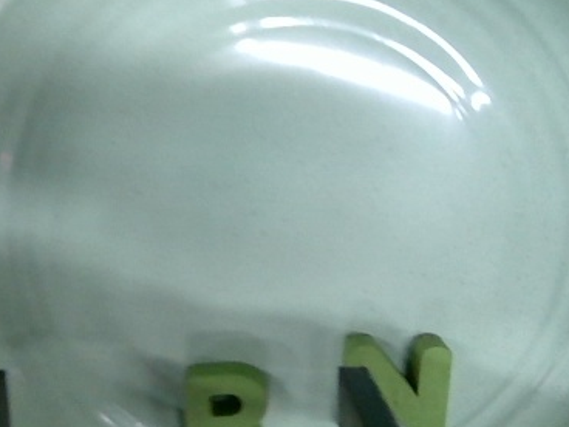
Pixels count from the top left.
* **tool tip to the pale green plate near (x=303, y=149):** 0.07 m
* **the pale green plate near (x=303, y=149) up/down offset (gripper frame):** 0.06 m up
